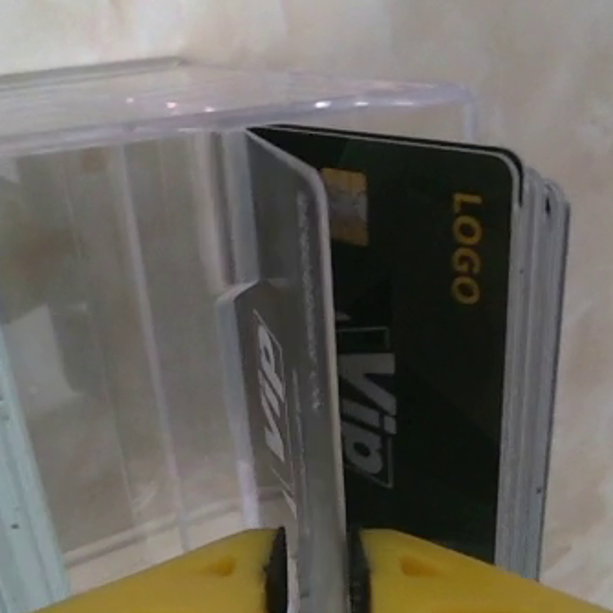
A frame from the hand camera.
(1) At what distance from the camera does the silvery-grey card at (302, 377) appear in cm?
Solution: 11.0
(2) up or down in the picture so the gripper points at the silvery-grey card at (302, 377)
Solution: up
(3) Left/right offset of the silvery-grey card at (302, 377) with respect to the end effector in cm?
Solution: left 0.3
